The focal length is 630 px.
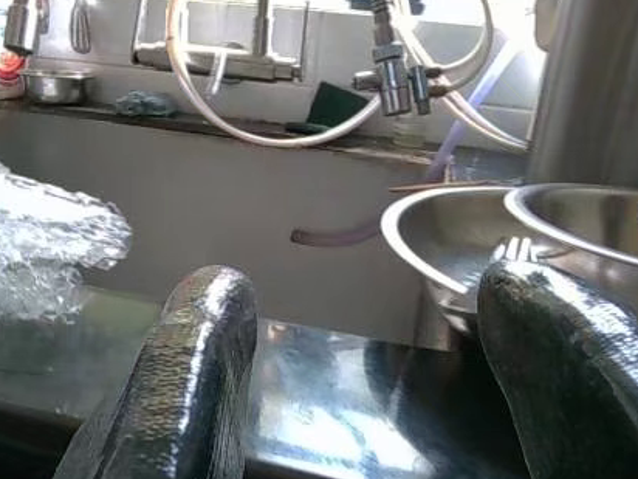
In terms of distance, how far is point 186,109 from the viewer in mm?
673

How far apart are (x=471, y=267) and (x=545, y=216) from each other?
1.47 inches

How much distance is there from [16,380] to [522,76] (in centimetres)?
52.9

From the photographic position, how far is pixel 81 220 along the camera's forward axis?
20.8 cm

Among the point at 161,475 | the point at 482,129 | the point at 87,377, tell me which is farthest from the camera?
the point at 482,129

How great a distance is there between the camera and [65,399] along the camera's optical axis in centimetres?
17.0

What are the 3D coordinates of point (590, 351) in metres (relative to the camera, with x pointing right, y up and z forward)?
(0.030, -0.012, 0.069)

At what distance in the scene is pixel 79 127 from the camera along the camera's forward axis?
2.212 feet

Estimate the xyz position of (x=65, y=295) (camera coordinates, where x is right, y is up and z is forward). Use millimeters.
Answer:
(-80, -17, 193)

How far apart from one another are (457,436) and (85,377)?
108 millimetres

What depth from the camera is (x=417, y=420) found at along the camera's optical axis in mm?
180

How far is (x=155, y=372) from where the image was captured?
0.067 metres

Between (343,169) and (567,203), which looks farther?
(343,169)

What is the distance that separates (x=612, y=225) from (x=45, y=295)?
0.217 meters

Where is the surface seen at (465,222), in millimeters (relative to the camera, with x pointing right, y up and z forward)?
(70, 9, 298)

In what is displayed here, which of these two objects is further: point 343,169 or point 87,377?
point 343,169

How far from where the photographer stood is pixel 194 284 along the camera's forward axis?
0.295 feet

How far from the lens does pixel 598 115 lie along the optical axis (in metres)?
0.368

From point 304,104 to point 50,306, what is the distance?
50.6 cm

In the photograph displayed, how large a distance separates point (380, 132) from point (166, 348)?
1.923 feet

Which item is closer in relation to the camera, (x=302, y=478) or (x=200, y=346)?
(x=200, y=346)

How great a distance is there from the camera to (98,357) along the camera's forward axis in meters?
0.191

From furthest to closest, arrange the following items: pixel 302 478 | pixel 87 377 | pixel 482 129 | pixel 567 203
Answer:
pixel 482 129 > pixel 567 203 > pixel 87 377 > pixel 302 478
